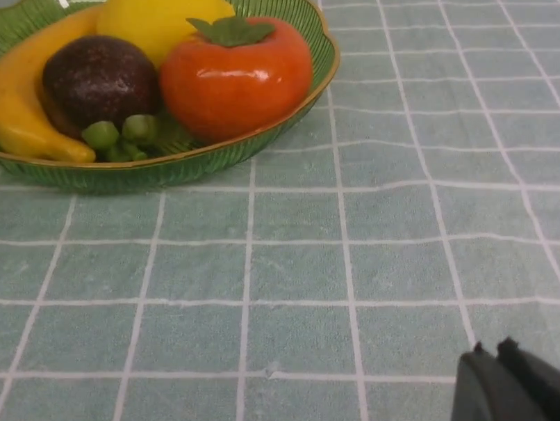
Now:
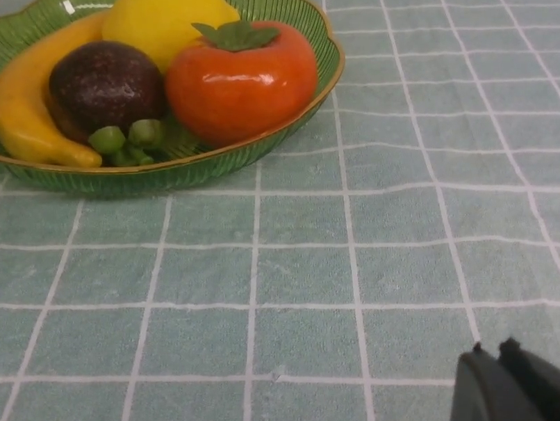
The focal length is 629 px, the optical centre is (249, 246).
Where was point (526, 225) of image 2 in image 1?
[521, 223]
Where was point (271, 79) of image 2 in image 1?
[266, 75]
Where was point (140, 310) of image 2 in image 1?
[133, 306]
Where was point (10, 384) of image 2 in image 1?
[1, 380]
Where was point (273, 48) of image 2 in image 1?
[268, 44]
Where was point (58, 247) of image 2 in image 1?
[51, 242]
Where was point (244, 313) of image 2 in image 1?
[238, 309]
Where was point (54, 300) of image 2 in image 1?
[46, 296]
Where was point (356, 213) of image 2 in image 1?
[351, 210]
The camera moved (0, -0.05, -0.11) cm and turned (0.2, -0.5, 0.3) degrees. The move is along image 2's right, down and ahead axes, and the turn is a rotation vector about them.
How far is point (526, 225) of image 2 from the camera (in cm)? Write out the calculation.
Same point in image 1: (521, 223)
Lens distortion: small
With the camera's turn undone = (521, 223) rotated by (-0.2, 0.5, -0.3) degrees = (527, 224)
Shift in x = 527 − 526 = 1 px, too small to triangulate
Estimated depth ≈ 31.4 cm
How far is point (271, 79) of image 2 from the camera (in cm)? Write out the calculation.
Same point in image 1: (266, 75)
Lens distortion: small
With the camera's turn undone = (266, 75) rotated by (-0.2, 0.5, -0.3) degrees = (271, 77)
Shift in y = 77 − 79 = -2 px, too small to triangulate
Estimated depth ≈ 32.6 cm
